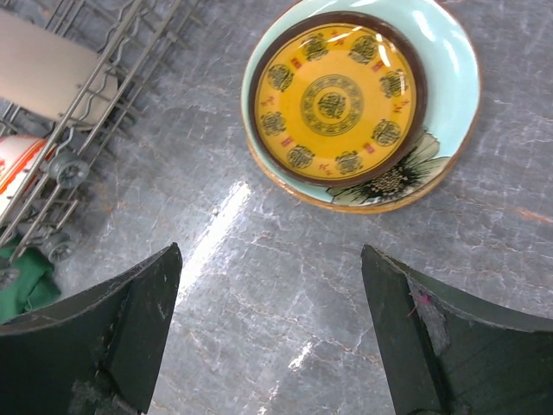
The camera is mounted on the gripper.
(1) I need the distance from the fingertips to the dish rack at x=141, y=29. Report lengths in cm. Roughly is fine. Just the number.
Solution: 35
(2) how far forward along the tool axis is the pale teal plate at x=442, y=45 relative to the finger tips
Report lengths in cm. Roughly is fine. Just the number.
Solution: 20
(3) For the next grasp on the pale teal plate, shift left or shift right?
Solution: right
